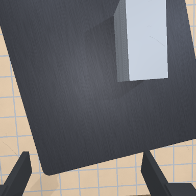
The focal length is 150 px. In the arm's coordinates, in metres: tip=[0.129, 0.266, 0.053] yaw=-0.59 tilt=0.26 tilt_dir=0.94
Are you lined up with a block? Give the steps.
Block: at (141, 40)
Where the gripper would land: (85, 123)
Gap right in the image ≈ 0.057 m
Gap up in the image ≈ 0.105 m
Image right, in the arm's axes = (cos(yaw), sin(yaw)) = (cos(-0.59), sin(-0.59)) = (0.831, -0.556)
Image up, in the arm's axes = (-sin(yaw), cos(yaw)) = (0.556, 0.831)
Move = gap right * image right + gap up * image up = 0.057 * (0.831, -0.556) + 0.105 * (0.556, 0.831) = (0.106, 0.056) m
Target = tip + move = (0.129, 0.266) + (0.106, 0.056) = (0.235, 0.322) m
Distance to move = sqrt(0.106^2 + 0.056^2) = 0.120 m
Lined up (within 0.02 m)? 0.120 >= 0.02, so no
